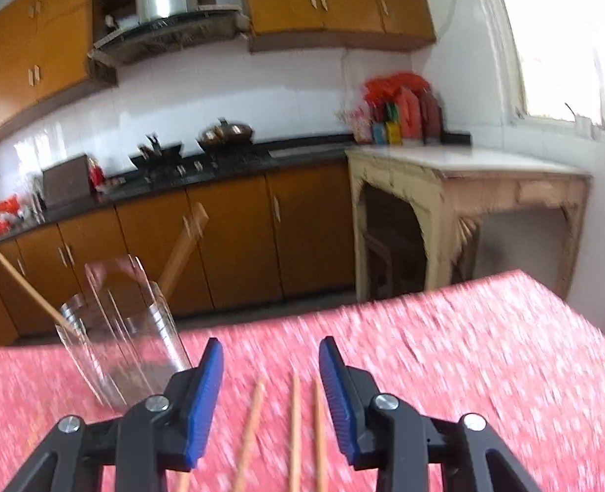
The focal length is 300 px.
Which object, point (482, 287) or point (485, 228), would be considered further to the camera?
point (485, 228)

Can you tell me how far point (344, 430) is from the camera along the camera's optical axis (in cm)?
7.2

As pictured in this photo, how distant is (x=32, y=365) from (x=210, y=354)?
0.543 metres

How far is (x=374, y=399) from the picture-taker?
3.02 inches

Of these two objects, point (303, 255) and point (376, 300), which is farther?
point (303, 255)

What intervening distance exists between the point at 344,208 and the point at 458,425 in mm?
1464

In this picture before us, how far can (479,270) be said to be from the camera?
165.1cm

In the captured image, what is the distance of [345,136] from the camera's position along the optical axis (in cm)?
192.1

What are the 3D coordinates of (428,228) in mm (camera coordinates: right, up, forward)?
(341, 51, 772)

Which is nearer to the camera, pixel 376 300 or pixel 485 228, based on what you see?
pixel 376 300

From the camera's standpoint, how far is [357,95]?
185.7cm

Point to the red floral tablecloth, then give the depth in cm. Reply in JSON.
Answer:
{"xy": [470, 345], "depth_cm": 36.4}

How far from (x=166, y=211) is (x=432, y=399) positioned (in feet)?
4.430

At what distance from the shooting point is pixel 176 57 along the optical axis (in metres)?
1.547

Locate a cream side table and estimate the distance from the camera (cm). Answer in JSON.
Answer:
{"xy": [465, 173], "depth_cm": 65.3}

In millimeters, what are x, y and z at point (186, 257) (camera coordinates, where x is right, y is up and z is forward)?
(-573, -52, 1433)

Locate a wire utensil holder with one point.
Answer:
(125,340)

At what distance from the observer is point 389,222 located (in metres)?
1.414

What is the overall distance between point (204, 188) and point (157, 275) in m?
0.524

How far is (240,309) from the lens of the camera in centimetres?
160.8
